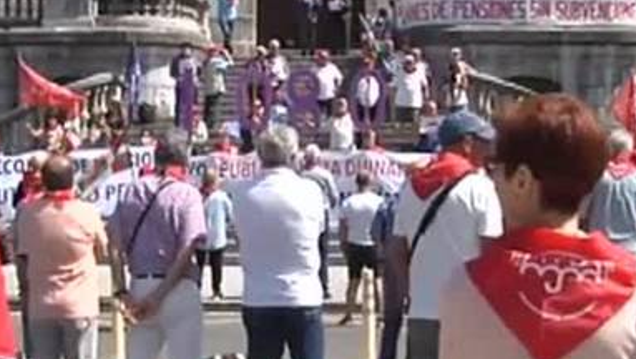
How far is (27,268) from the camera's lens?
14.2 meters

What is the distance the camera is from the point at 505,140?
5.97 m

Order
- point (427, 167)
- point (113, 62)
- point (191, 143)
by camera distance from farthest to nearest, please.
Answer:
1. point (113, 62)
2. point (191, 143)
3. point (427, 167)

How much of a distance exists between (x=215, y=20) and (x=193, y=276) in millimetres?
31188

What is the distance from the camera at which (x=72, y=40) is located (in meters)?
39.6

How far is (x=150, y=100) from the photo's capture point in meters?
38.1

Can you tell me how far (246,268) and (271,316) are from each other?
0.33 metres

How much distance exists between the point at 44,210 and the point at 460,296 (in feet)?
26.9

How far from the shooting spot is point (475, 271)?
6066mm

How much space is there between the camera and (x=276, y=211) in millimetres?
12666

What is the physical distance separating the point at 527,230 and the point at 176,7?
35.5 metres

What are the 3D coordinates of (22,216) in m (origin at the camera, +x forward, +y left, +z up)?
(14.27, 1.85, -0.23)

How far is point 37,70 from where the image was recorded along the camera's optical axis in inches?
1567

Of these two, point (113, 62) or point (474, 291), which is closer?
point (474, 291)

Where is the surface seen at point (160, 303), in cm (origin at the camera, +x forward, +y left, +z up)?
(1308, 91, -71)

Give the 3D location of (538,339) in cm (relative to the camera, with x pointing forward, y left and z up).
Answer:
(592, -57, -42)

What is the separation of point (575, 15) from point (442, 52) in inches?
95.3

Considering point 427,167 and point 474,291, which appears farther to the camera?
point 427,167

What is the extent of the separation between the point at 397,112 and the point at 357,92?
0.77 metres

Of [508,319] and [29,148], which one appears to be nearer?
[508,319]

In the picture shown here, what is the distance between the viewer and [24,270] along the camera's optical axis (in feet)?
48.1

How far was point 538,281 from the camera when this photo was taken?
5.93 m

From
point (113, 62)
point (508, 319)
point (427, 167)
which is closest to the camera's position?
point (508, 319)
